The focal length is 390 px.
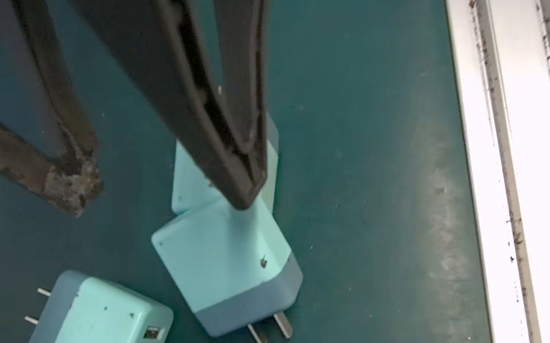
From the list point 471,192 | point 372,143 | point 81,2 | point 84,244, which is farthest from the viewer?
point 84,244

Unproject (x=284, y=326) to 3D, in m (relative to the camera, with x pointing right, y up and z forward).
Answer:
(0.004, -0.062, 0.159)

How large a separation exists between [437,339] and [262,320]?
0.07 metres

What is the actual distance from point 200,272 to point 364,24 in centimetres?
13.9

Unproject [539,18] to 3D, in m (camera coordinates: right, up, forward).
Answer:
(0.122, 0.065, 0.178)

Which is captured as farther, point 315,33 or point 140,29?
point 315,33

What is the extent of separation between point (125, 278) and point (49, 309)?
3.2cm

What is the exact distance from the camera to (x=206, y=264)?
143 millimetres

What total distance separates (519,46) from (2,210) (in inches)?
10.61

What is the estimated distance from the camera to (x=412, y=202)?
165 millimetres

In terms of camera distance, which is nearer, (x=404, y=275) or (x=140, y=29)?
(x=140, y=29)

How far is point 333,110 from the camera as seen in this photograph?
191mm

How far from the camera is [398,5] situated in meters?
0.20

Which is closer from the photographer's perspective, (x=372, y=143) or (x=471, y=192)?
(x=471, y=192)

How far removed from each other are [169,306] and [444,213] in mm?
128

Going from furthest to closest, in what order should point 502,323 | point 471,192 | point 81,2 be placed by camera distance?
point 471,192
point 502,323
point 81,2

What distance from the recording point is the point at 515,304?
5.44 inches

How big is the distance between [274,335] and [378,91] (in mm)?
116

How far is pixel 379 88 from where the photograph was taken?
0.19m

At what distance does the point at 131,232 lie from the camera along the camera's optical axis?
0.653 ft

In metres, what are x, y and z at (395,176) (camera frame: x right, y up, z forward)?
(0.054, -0.003, 0.171)

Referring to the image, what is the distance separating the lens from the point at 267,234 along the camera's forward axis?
139 mm

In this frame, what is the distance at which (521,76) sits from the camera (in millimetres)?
171
